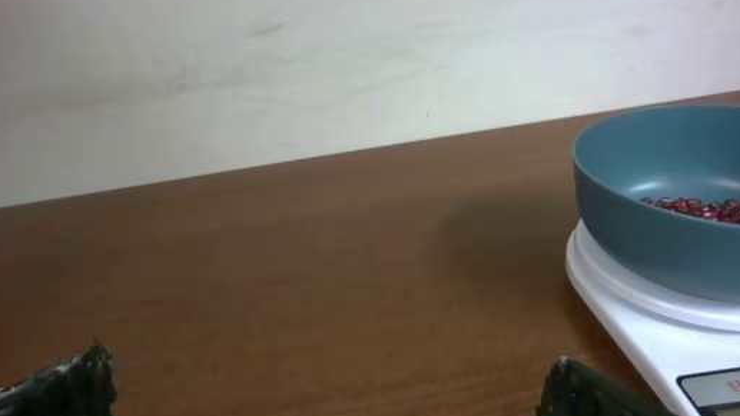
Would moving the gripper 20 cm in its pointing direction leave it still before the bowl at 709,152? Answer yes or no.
yes
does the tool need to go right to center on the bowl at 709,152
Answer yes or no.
yes
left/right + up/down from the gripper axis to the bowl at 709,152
right by 27.4 cm and down by 3.5 cm
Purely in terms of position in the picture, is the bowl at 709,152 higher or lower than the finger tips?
higher
